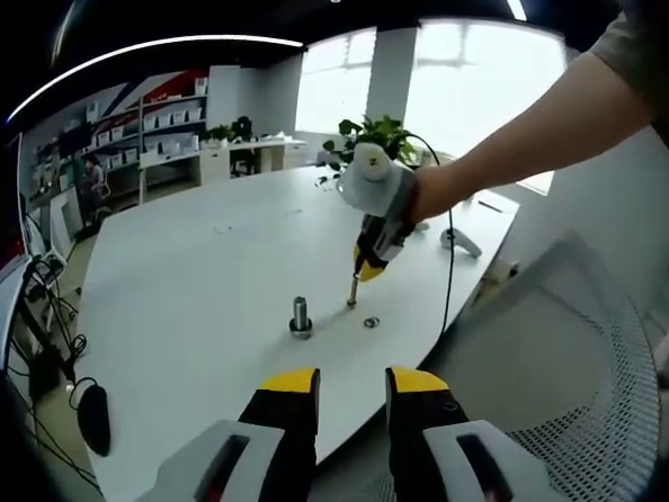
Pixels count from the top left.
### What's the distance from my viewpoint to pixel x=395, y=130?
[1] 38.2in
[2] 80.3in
[1]

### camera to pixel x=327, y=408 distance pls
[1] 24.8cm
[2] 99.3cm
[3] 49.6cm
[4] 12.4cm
[1]

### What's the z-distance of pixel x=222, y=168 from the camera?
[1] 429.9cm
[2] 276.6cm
[2]

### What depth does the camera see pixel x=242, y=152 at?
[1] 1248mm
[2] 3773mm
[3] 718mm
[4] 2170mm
[2]

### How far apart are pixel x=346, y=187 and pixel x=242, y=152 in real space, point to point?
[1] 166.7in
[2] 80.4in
[1]

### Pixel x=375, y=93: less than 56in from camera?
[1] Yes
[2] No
[2]

